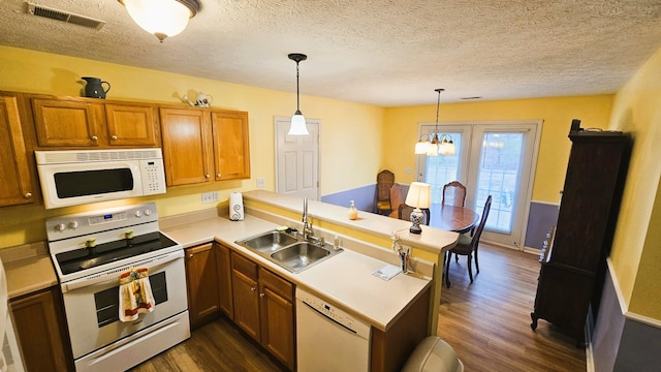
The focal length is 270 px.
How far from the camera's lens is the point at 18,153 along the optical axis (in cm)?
180

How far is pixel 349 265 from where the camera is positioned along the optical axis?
200 cm

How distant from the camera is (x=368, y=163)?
219 inches

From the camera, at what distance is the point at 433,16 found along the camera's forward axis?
1420 mm

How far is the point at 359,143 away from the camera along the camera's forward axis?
17.2 ft

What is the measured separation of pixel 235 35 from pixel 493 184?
4.56 metres

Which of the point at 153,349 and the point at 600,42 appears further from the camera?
the point at 153,349

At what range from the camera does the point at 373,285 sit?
68.3 inches

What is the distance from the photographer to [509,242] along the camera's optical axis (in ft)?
14.9

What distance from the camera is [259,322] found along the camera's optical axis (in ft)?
7.28

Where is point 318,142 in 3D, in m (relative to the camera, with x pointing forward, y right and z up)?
(4.38, -0.19, 0.71)

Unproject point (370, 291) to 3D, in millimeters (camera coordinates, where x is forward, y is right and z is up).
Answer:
(1664, 244, -651)

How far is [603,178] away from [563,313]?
1262 millimetres

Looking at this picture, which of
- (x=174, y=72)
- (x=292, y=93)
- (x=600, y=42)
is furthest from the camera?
(x=292, y=93)

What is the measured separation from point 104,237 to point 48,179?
0.66 metres

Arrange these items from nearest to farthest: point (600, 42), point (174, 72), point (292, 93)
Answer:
point (600, 42) → point (174, 72) → point (292, 93)

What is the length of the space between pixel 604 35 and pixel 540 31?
407 millimetres

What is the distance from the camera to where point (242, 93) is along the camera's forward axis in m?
3.29

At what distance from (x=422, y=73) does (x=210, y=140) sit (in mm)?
2224

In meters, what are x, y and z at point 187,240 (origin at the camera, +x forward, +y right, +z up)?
(2.45, -1.29, -0.49)

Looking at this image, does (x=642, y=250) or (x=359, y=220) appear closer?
(x=642, y=250)

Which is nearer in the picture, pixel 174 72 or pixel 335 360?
pixel 335 360

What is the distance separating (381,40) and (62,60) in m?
2.46
